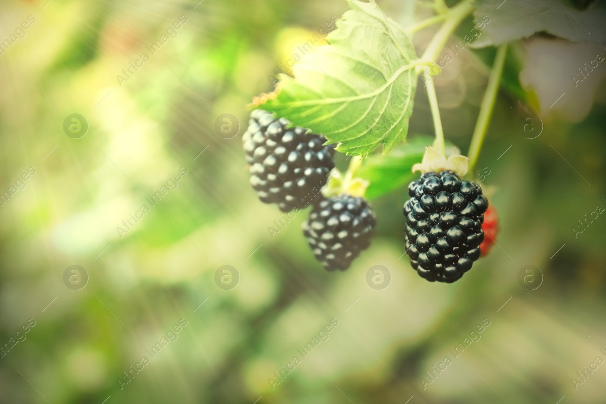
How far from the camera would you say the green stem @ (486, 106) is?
about 114 millimetres

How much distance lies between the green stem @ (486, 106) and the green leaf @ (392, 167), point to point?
about 31 millimetres

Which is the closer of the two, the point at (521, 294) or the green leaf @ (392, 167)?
the green leaf @ (392, 167)

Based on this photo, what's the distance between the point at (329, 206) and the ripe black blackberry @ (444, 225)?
about 33 millimetres

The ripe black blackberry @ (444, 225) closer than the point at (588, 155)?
yes

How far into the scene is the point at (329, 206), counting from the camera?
about 112 millimetres

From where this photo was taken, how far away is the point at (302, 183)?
about 105 millimetres

